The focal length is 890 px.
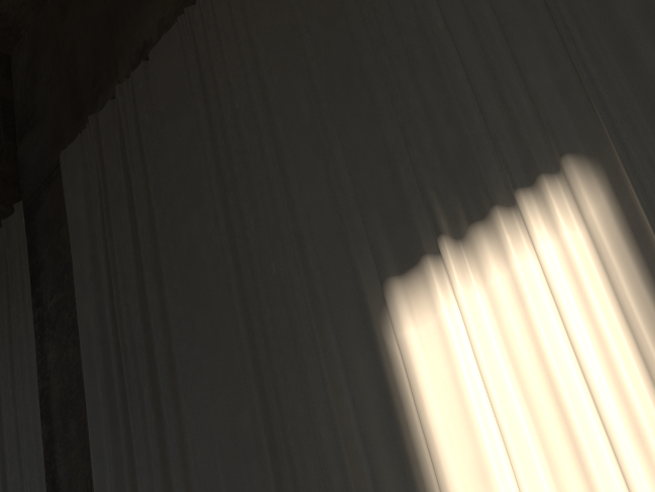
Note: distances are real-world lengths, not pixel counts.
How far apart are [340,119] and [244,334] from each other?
195cm

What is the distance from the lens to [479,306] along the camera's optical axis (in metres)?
5.87

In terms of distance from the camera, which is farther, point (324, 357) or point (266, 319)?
point (266, 319)

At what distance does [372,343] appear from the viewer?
6.42 metres

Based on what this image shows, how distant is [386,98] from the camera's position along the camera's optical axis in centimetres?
702

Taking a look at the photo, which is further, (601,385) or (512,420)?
(512,420)

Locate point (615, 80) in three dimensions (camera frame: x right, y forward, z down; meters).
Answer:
(1.77, 5.50, -1.01)

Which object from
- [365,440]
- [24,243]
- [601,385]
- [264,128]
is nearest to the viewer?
[601,385]

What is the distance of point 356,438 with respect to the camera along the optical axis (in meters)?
6.42

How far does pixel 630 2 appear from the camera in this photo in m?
5.58

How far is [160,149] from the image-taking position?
9.27 metres

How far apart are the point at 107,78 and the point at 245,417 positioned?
17.4 feet

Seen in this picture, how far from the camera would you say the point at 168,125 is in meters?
9.26

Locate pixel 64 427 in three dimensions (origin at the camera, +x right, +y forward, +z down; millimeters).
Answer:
(-2907, 9772, 2009)

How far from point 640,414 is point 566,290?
0.91 meters

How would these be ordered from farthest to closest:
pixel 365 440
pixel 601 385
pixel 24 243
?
pixel 24 243, pixel 365 440, pixel 601 385

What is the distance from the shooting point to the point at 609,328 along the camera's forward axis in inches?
201

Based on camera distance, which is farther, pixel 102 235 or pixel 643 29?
pixel 102 235

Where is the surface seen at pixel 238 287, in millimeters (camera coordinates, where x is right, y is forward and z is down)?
(-769, 7730, 364)

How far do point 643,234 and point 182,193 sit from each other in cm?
492

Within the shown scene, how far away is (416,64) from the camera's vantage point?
6.80m

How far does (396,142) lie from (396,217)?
0.60 meters

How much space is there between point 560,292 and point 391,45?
2.70m
